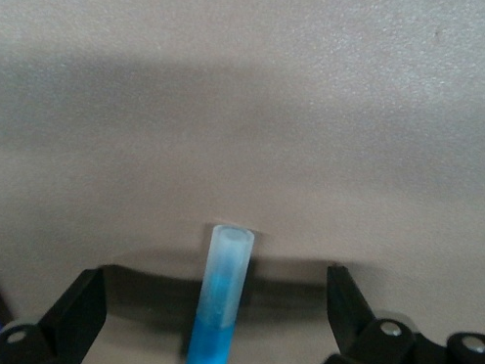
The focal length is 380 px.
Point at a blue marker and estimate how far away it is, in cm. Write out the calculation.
Location: (231, 243)
Edges: (201, 296), (239, 304)
Size in the image = √((239 − 201)² + (304 − 296)²) = 39 px
Physical size ≈ 1.5 cm
Distance from the camera = focal length × physical size / size in the image = 380 × 1.5 / 39 = 14.6 cm
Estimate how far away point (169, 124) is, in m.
0.137
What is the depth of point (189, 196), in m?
0.141
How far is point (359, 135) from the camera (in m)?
0.136
